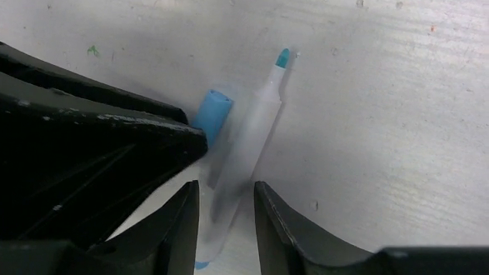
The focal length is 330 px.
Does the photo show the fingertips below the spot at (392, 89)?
yes
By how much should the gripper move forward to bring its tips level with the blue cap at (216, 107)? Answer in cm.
1.8 cm
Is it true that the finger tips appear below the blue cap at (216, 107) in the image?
yes
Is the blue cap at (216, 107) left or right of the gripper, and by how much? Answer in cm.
0.4 cm left
